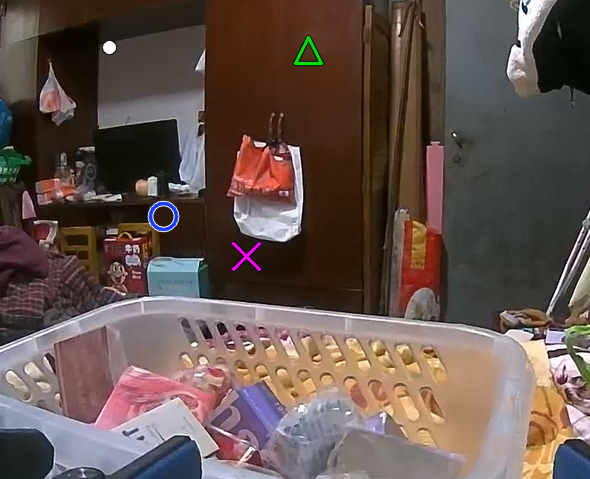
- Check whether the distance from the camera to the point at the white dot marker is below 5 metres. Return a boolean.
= True
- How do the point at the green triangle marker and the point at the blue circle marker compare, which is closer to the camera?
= point at the green triangle marker
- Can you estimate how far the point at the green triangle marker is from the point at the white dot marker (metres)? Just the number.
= 1.57
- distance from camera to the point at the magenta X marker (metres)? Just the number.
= 2.65
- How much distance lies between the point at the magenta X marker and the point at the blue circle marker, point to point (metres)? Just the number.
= 0.51
